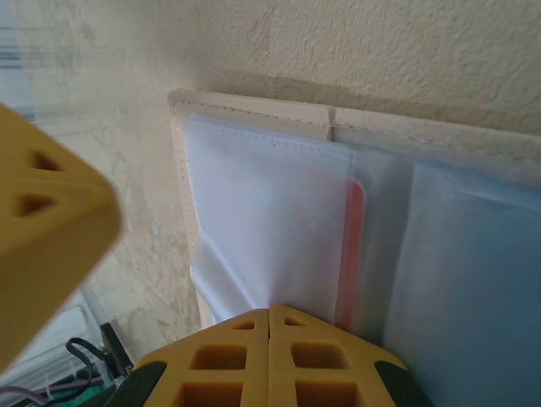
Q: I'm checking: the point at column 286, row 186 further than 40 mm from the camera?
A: yes
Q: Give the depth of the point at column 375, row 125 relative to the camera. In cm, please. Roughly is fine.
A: approximately 6 cm
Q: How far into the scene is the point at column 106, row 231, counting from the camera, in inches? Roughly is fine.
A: approximately 3 in
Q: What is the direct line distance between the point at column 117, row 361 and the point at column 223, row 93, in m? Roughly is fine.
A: approximately 0.36 m
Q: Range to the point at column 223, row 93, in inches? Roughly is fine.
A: approximately 4 in
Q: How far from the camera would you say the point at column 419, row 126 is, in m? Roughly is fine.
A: approximately 0.06 m
